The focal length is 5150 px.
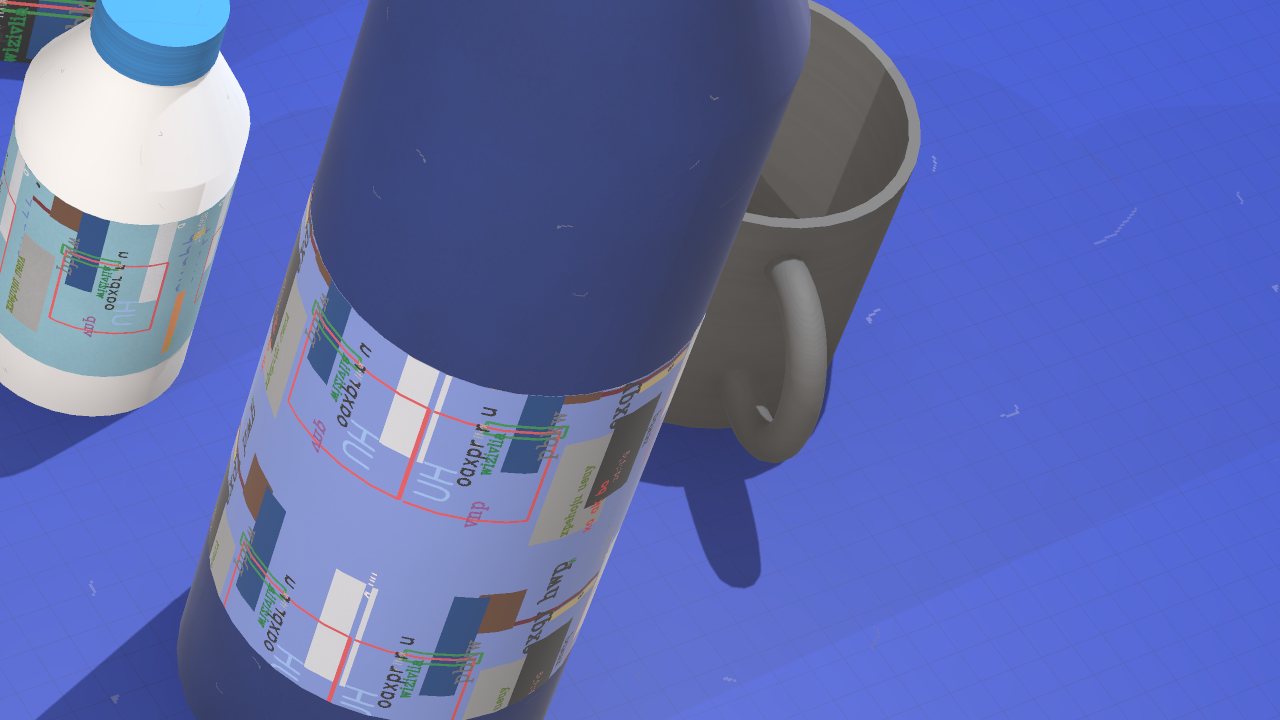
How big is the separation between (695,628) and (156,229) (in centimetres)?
16.6

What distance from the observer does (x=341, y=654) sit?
1.138 metres

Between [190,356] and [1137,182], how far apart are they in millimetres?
278

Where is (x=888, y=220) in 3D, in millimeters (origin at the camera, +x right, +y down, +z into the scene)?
(61, -34, 1261)

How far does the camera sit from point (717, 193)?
1039mm

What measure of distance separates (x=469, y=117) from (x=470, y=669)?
0.557 feet

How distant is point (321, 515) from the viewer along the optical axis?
3.651 ft

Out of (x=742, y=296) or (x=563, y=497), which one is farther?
(x=742, y=296)

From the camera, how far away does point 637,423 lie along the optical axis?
1.096 meters

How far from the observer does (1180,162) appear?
139.4 cm

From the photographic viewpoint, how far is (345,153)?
106.0 cm

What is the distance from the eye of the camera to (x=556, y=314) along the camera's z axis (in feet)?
3.444

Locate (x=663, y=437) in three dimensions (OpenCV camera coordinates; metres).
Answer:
(0.006, 0.019, 1.281)

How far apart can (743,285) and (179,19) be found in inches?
6.41

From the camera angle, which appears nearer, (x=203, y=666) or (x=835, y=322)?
(x=203, y=666)

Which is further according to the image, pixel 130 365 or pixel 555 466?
pixel 130 365

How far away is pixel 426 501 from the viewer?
1.095 metres
